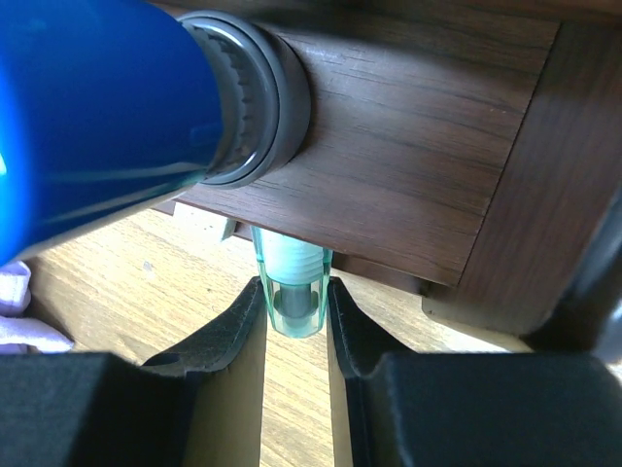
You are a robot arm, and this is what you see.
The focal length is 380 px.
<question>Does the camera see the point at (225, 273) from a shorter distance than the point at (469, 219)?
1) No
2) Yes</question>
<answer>1) No</answer>
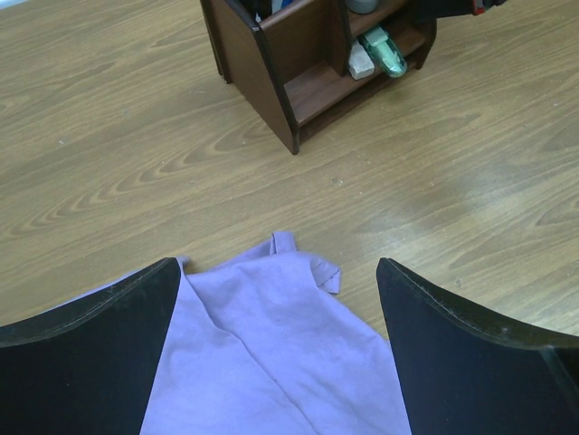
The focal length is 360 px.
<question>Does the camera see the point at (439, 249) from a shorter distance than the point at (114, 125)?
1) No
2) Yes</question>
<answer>2) Yes</answer>
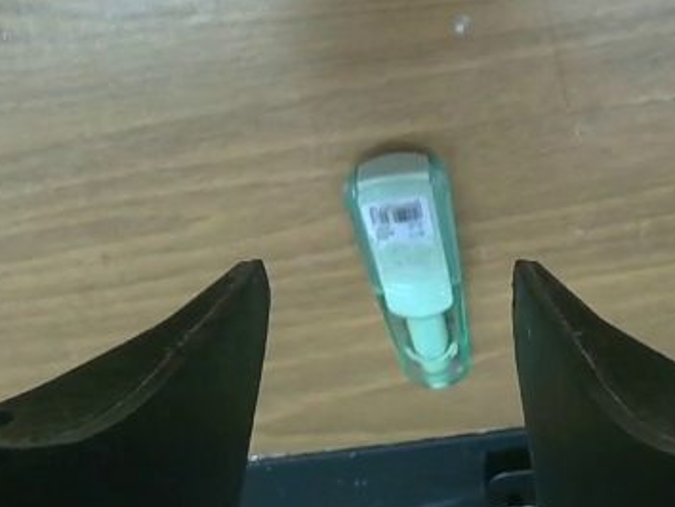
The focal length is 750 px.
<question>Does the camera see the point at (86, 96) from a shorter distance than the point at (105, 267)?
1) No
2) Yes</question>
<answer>2) Yes</answer>
